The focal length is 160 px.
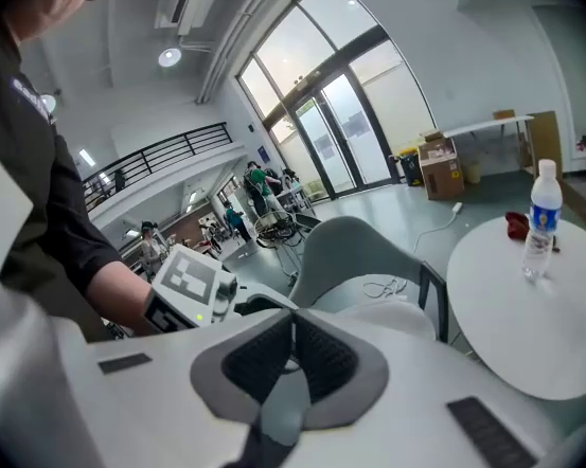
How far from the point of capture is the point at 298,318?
9.5 cm

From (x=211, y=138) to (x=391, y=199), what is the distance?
4.870m

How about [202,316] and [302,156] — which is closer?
[202,316]

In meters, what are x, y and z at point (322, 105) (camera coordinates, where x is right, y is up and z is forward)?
(0.613, 2.641, 2.712)

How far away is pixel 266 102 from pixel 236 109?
3.016ft

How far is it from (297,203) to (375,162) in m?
1.936

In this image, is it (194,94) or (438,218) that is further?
(194,94)

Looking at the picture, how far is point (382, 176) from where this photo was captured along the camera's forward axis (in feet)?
9.423

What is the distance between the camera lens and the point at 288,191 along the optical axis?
11.443ft

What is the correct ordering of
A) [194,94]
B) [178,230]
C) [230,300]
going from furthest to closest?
[178,230] → [194,94] → [230,300]

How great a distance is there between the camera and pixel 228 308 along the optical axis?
0.578 ft

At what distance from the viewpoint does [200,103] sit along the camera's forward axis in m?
3.688

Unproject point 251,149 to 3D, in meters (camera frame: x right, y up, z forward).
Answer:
(-1.177, 2.403, 4.150)

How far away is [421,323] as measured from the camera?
1.259 ft

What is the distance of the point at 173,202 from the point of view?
4.604m

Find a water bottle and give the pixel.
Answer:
[542,220]

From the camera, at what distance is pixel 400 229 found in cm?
159.3

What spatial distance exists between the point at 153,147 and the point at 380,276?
17.488 feet
